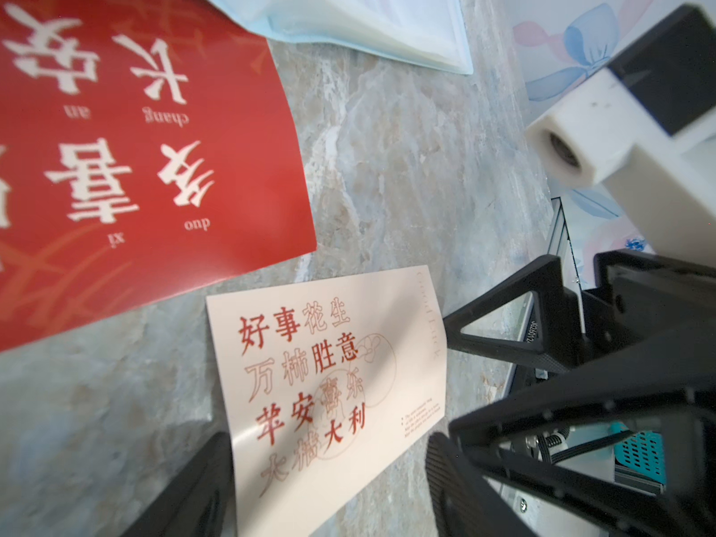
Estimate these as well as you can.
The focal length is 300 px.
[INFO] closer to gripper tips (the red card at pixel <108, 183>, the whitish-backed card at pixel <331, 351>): The whitish-backed card.
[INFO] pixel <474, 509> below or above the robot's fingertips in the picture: Below.
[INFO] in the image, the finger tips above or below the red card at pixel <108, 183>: Below.
